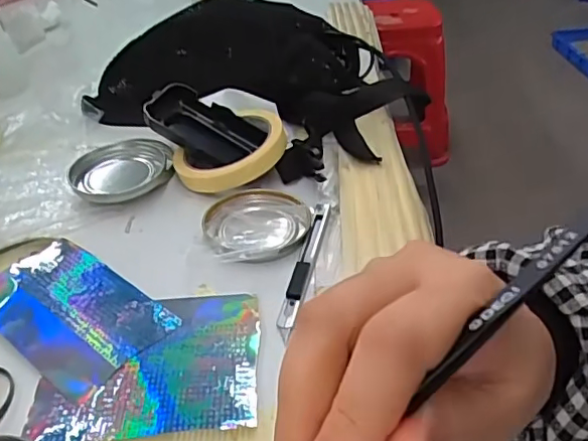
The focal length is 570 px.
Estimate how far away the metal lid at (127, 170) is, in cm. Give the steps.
Edge pixels: (67, 181), (174, 152)
Actual size parallel to the image plane ~ 9.3 cm
Apparent size = sqrt((174 - 67)**2 + (181 - 152)**2) = 111 px
Depth = focal length * actual size / apparent size = 570 * 9.3 / 111 = 47.8 cm
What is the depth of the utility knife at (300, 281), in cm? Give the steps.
Edge pixels: (326, 203), (282, 338)
Actual size parallel to the image plane ~ 9.9 cm
Apparent size = sqrt((326 - 282)**2 + (338 - 203)**2) = 142 px
Depth = focal length * actual size / apparent size = 570 * 9.9 / 142 = 39.7 cm
